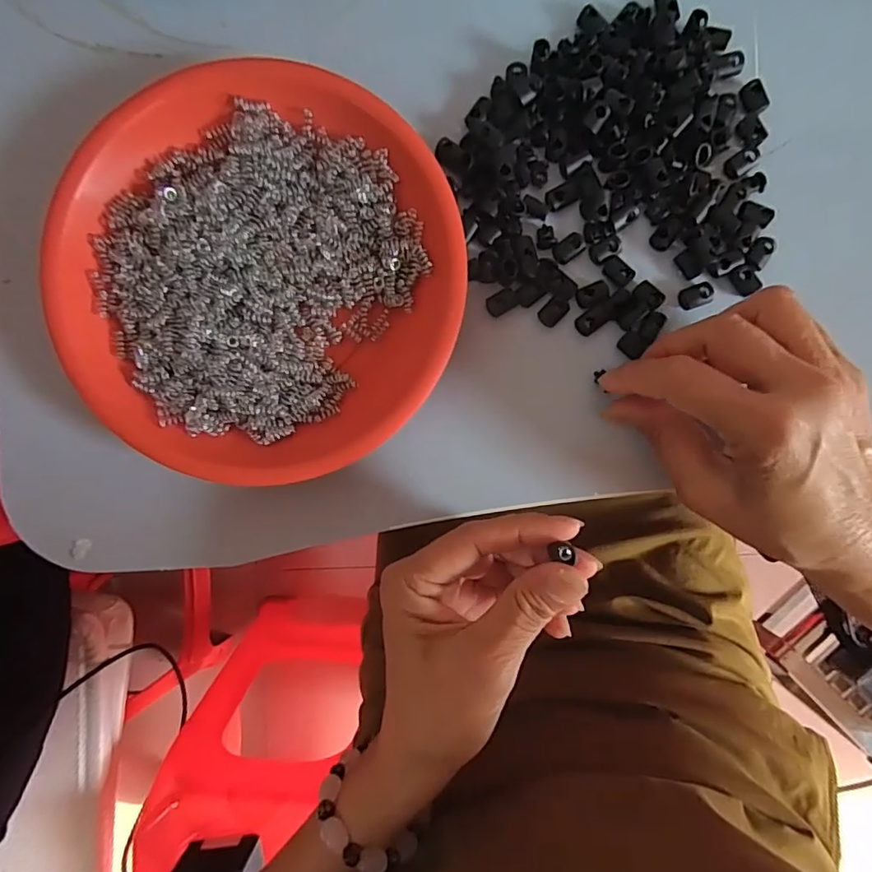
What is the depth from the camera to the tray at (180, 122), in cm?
25.5
